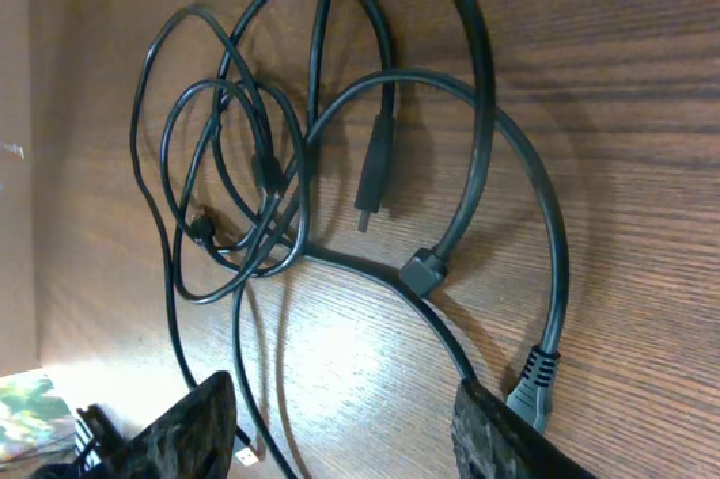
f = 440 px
> How far must the jaws travel forward to reach the level of the plug at (379, 155)?
Options: 0.25 meters | 0.12 meters | 0.52 meters | 1.09 meters
0.12 meters
> Operator question: is the plug at (379, 155) to the gripper's left in this view?
Options: No | Yes
No
